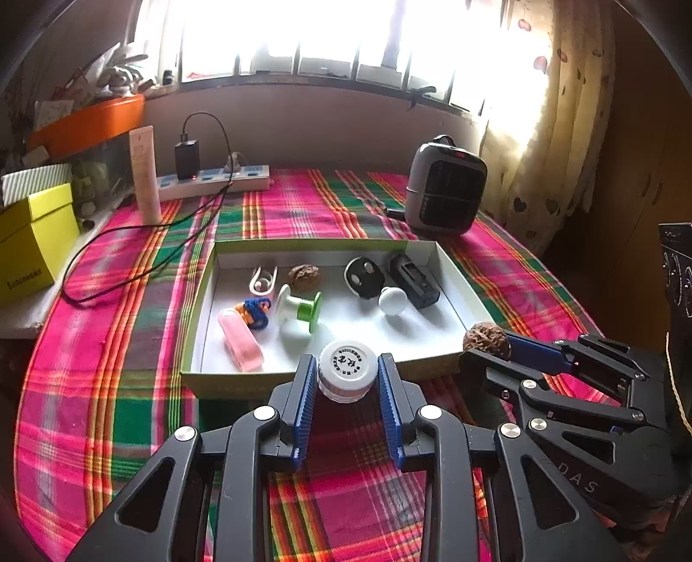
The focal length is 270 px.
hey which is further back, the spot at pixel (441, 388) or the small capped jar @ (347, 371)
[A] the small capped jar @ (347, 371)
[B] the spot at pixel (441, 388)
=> [B]
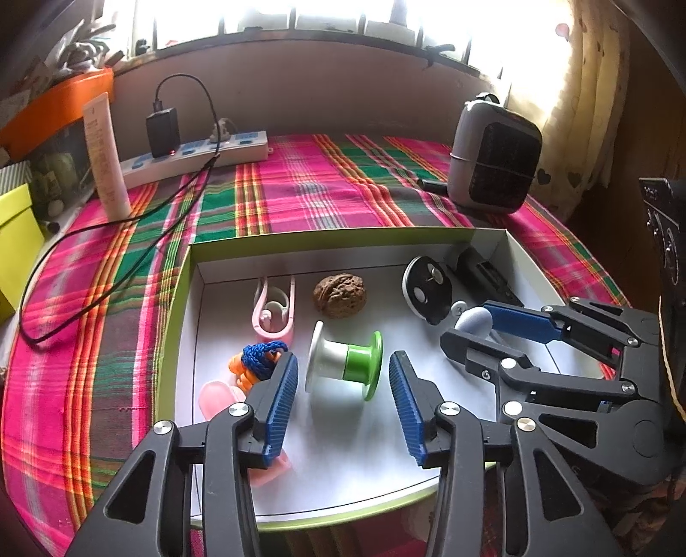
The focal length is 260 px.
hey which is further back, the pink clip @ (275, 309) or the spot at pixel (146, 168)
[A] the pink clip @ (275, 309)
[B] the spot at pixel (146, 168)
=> [B]
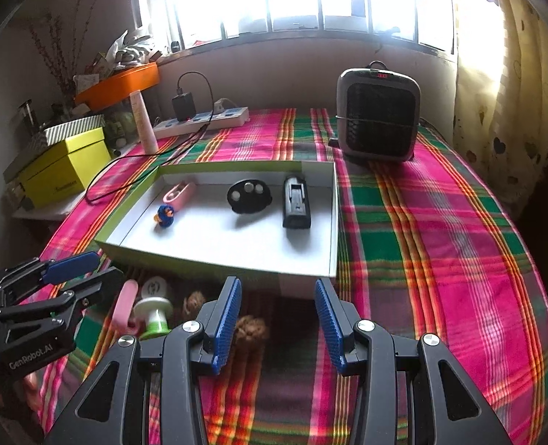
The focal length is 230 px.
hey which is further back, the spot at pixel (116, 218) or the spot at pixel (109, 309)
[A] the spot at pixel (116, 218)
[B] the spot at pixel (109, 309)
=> [A]
